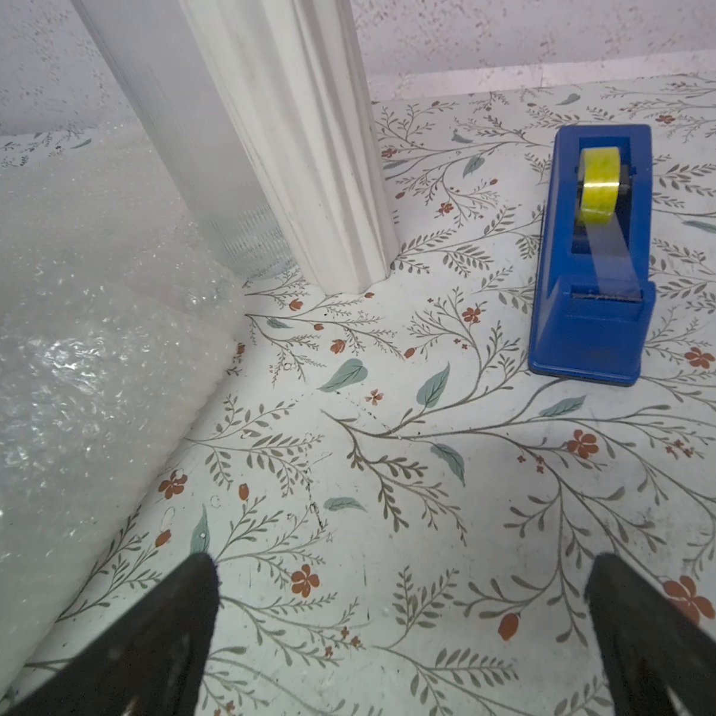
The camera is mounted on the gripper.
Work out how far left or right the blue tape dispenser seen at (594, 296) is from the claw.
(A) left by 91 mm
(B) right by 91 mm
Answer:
B
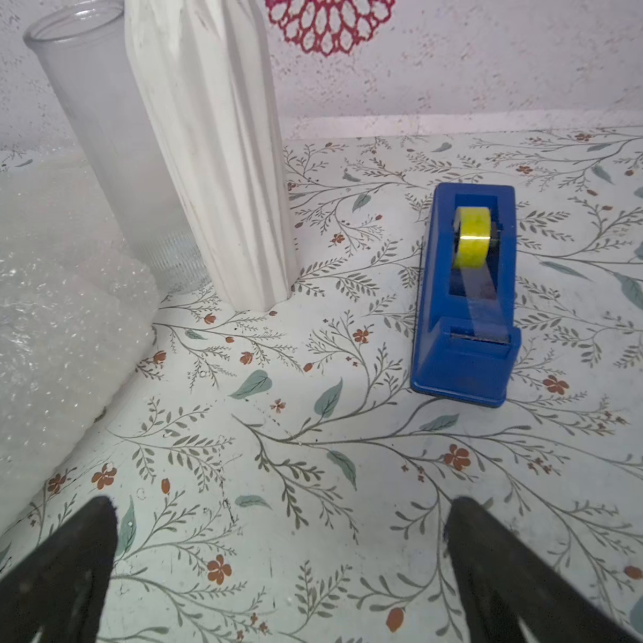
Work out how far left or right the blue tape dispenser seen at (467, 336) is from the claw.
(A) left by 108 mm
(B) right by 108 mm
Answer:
B
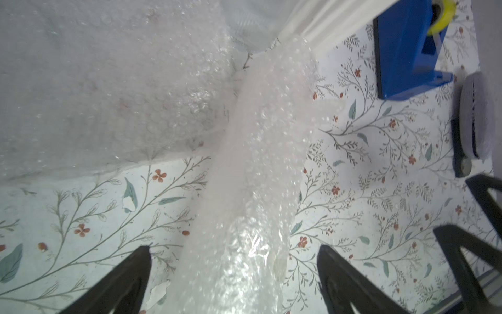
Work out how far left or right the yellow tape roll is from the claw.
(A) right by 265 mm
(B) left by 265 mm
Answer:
A
